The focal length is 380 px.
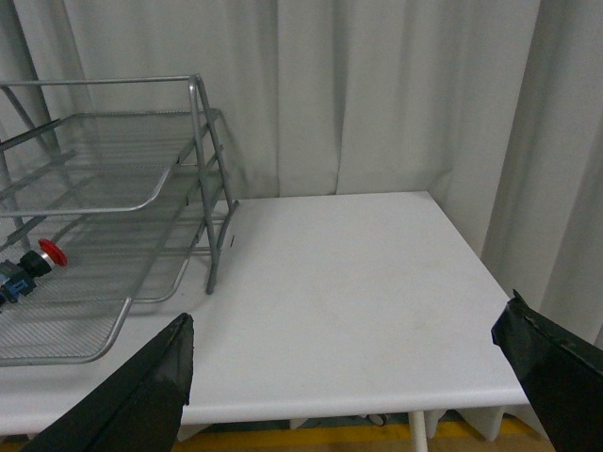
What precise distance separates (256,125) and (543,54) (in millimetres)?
503

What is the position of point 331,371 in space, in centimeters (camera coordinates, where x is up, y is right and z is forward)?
(-15.3, 3.2, 40.5)

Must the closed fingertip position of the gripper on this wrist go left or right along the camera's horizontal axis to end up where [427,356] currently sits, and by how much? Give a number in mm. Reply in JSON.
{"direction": "right", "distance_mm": 133}

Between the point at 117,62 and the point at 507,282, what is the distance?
2.882 ft

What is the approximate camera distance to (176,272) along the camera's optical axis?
555mm

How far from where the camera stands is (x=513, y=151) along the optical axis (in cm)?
71.3

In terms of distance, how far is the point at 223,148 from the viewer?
0.703 m

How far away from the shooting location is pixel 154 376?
77 mm

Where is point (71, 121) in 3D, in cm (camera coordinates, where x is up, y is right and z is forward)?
(19.1, -40.2, 64.7)

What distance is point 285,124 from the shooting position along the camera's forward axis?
2.221 ft

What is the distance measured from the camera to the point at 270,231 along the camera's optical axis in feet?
2.159

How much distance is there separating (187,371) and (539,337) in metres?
0.084

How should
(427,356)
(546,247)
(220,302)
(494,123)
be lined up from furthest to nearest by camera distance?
(546,247)
(494,123)
(220,302)
(427,356)

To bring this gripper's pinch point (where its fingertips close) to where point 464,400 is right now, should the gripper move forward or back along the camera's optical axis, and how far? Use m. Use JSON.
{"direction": "forward", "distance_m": 0.274}

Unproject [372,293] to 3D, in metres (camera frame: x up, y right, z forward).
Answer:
(-0.086, 0.097, 0.515)

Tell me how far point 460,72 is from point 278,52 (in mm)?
316

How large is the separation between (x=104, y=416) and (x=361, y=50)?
653 millimetres

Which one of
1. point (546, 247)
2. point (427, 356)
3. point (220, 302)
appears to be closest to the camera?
point (427, 356)

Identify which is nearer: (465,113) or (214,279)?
(214,279)

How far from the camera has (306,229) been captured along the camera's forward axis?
0.663 m

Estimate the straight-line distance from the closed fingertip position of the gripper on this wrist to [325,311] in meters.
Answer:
0.395

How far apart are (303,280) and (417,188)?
364 mm

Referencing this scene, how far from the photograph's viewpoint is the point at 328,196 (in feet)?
2.528

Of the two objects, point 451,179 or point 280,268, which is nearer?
point 280,268

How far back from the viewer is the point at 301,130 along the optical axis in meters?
0.686

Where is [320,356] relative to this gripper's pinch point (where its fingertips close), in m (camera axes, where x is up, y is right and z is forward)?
(-0.120, 0.014, 0.323)

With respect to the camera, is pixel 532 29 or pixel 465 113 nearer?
pixel 532 29
